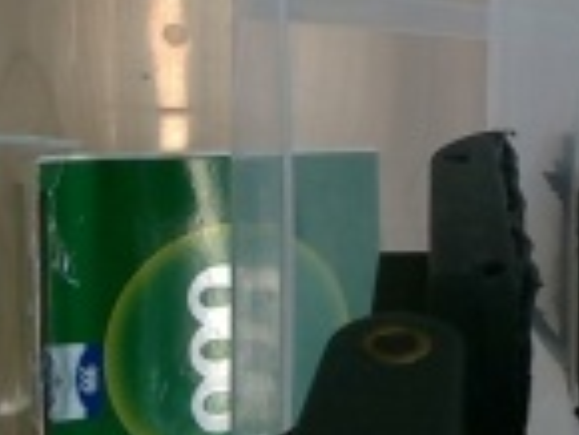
### If you measured from the camera, would the point at (17, 13) or the point at (161, 225) be closer?
point at (161, 225)

### The point at (473, 313) or the point at (253, 405), which one's closer?
point at (473, 313)

### How far is the point at (161, 225) to the point at (253, 405) in centimetres? Just the number.
4.4

### Which is nearest the camera out of the point at (193, 225) and the point at (217, 53)?
point at (193, 225)

### i need the depth for the point at (221, 93)
Use centimetres. Just the number.
27.8

### How far apart, point to point, are the point at (217, 53) and the point at (193, 225) in centimetres? Just the number.
10.0

